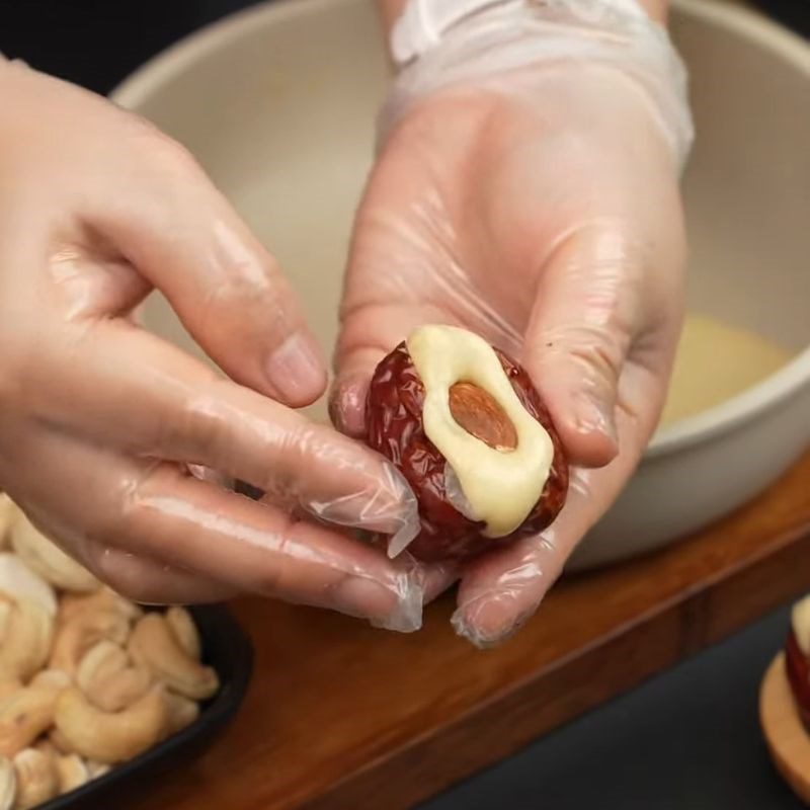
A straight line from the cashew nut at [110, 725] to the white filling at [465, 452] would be 13 cm long.
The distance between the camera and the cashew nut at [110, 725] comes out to 47 cm.
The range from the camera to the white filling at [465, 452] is 39 cm.
